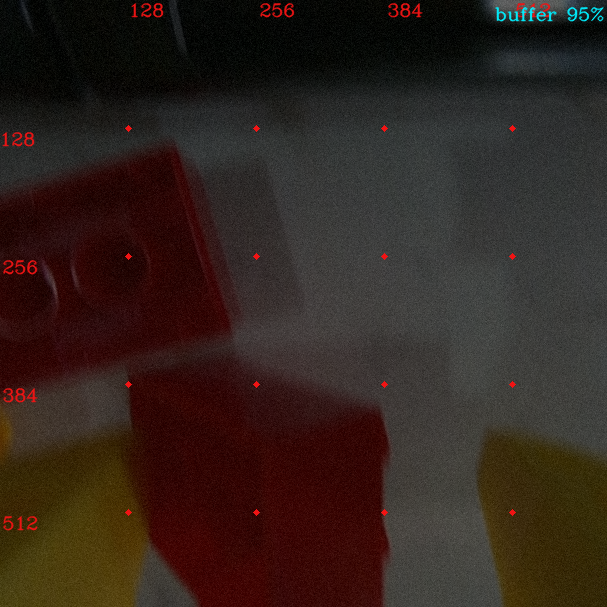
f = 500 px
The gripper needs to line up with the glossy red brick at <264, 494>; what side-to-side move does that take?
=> left: 0.007 metres
